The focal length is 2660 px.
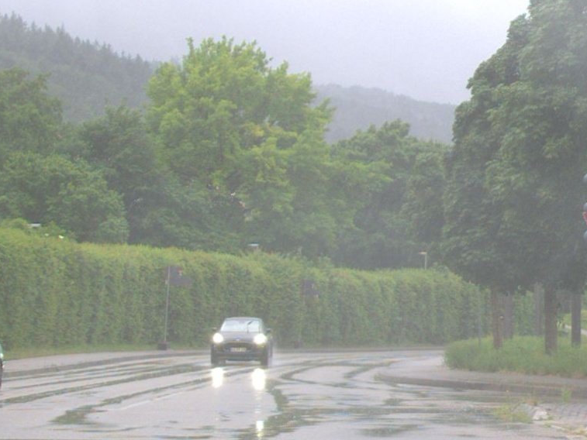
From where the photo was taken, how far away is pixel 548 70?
6300 cm

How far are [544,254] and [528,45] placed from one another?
532cm

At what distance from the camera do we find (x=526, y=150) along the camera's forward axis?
5409 cm

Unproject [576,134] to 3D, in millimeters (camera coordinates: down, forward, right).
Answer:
(-1669, 51869, 5538)

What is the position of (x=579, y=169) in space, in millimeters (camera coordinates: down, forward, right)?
(-996, 52041, 5617)

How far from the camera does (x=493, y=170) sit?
6250cm

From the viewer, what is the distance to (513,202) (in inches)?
2454

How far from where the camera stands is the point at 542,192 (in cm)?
5236

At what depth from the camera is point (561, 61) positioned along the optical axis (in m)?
52.2

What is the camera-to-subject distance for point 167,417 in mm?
34286

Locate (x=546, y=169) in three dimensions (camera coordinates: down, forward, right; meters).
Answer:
(-0.99, 52.06, 4.96)

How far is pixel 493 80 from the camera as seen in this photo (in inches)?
2529

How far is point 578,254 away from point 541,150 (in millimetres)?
10193

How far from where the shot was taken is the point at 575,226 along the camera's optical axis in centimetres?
5258
